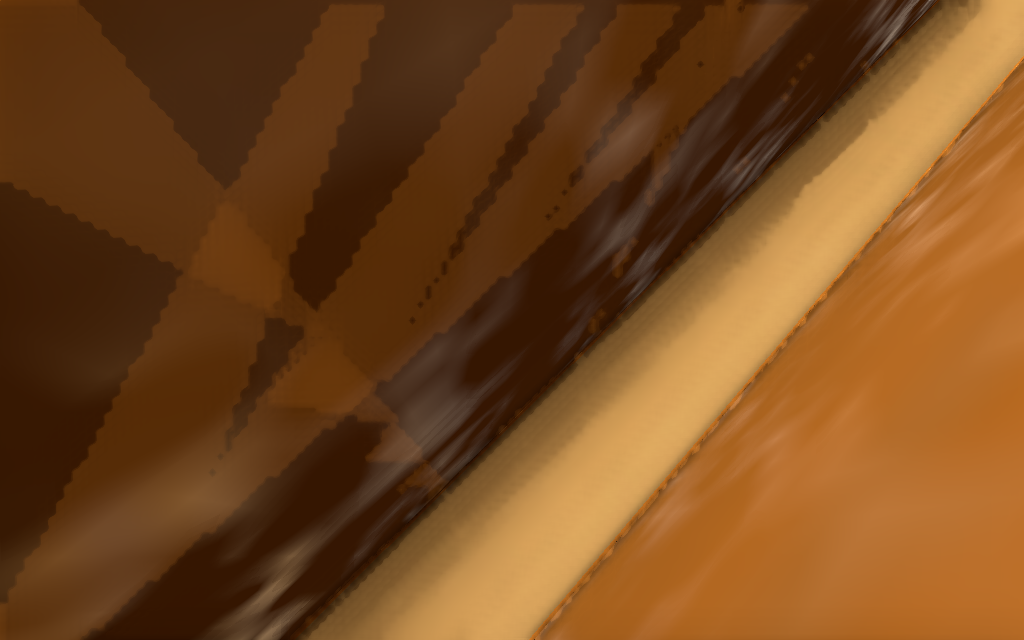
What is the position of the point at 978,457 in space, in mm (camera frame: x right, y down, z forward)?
(80, 24, 91)

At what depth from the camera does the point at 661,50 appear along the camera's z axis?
0.427 feet

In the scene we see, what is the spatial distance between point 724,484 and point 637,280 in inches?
6.31

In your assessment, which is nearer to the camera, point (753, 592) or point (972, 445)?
point (972, 445)

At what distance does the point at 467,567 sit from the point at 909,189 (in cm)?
46.6

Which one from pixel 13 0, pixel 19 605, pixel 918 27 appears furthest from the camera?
pixel 918 27

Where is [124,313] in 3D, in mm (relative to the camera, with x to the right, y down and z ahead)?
(-48, -1, 66)

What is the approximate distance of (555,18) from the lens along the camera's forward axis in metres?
0.090

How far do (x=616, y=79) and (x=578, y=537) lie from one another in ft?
0.930

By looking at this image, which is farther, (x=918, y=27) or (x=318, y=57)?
(x=918, y=27)

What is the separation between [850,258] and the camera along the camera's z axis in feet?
1.376

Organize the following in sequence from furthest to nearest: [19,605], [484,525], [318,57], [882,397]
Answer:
1. [484,525]
2. [882,397]
3. [19,605]
4. [318,57]

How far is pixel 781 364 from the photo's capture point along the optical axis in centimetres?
32.6

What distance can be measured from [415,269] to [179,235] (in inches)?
2.10

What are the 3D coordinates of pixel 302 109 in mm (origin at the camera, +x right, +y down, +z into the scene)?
(-26, -26, 65)

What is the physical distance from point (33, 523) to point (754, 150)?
1.219 ft

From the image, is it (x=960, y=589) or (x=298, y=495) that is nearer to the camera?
(x=960, y=589)

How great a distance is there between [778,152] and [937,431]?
1.272 feet

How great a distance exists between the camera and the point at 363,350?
0.400 feet

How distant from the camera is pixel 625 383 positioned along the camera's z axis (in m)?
0.373

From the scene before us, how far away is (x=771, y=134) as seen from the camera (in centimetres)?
34.5

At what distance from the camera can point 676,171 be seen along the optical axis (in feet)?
0.738

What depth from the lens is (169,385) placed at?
81 mm
